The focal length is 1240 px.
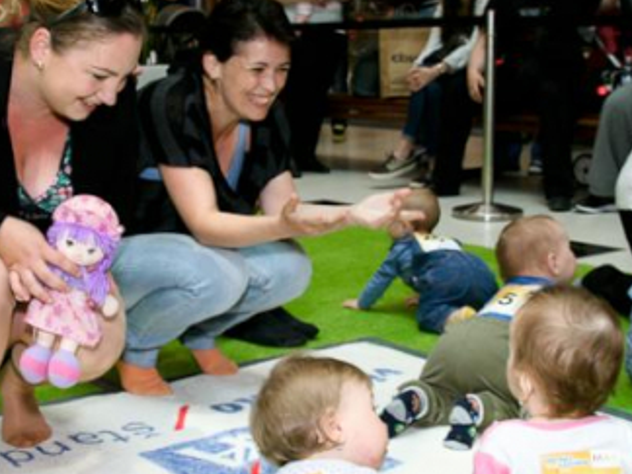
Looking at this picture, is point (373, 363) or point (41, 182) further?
point (373, 363)

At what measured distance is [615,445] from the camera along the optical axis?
66.2 inches

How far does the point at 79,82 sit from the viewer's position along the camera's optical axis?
215cm

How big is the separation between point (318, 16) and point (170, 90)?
177 inches

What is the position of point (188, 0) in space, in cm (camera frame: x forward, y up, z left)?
(1093, 209, 113)

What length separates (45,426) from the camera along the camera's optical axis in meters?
2.57

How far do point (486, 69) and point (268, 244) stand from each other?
274 cm

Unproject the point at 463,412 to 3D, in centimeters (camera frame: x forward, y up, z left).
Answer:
(254, -36, -30)

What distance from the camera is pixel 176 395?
9.55 feet

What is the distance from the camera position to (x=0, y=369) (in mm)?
2549

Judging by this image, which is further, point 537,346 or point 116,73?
point 116,73

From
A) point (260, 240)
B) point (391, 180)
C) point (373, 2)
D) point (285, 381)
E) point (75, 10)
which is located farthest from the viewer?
point (373, 2)

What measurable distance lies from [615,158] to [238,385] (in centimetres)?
314

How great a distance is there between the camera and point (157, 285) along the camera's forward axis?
9.16 ft

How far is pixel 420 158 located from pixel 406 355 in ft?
13.1

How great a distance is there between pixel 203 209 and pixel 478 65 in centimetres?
363

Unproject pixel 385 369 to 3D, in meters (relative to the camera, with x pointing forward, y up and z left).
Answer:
(3.10, -0.33, -0.17)

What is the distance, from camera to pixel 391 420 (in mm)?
2607

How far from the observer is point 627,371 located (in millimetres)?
3036

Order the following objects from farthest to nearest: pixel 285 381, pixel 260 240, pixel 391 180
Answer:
pixel 391 180
pixel 260 240
pixel 285 381

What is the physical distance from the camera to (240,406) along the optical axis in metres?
2.82

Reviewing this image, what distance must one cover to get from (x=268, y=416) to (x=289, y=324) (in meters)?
1.87

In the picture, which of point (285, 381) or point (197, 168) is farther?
point (197, 168)
